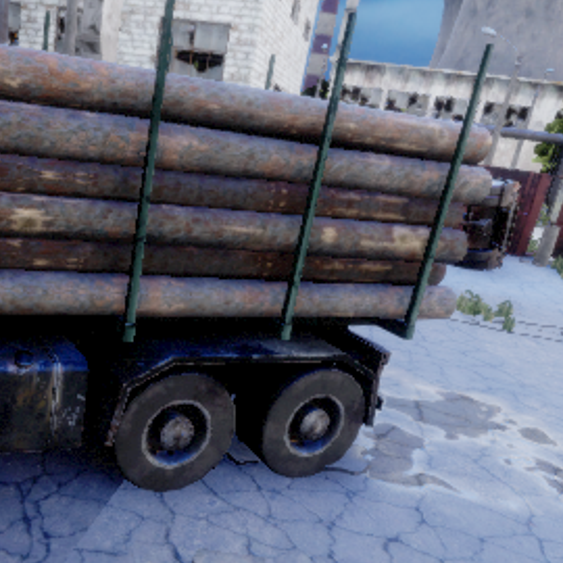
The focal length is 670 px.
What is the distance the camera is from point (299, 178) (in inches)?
228

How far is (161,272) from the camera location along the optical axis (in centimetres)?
551

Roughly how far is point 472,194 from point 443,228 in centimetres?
37

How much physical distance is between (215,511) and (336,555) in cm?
113

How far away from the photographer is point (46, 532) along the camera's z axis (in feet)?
16.7

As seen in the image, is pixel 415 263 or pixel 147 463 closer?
pixel 147 463

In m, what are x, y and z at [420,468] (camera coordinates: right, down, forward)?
(1.53, 2.19, 8.00)

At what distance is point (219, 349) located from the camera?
6223 millimetres

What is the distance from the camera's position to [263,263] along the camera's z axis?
601 cm

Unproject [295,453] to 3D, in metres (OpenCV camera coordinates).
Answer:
(0.11, 1.80, 6.94)

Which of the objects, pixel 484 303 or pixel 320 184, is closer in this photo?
pixel 320 184

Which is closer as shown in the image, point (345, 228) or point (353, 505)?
point (345, 228)

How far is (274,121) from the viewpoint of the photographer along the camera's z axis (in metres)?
5.48

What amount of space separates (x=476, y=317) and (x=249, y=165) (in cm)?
1209

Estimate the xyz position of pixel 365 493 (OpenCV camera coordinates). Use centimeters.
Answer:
(84, 223, 710)

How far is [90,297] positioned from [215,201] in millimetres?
1316

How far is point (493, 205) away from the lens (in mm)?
23124

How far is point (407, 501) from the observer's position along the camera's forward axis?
281 inches

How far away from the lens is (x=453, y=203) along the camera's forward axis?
7.03 m

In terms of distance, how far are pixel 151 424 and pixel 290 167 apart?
2593 mm

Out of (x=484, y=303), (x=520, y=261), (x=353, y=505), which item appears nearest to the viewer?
(x=353, y=505)

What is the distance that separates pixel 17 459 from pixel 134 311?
7.63 feet

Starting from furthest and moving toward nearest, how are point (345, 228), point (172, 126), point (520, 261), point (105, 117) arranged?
point (520, 261) → point (345, 228) → point (172, 126) → point (105, 117)
